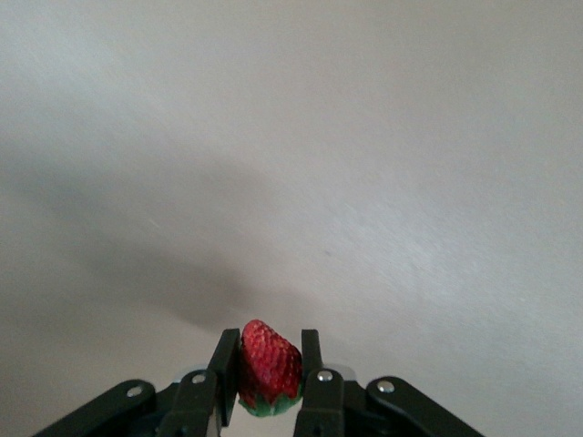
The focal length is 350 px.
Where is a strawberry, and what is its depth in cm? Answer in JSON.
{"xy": [270, 361], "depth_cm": 13.3}
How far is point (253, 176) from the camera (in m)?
0.210
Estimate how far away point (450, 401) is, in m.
0.225
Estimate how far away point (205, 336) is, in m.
0.212
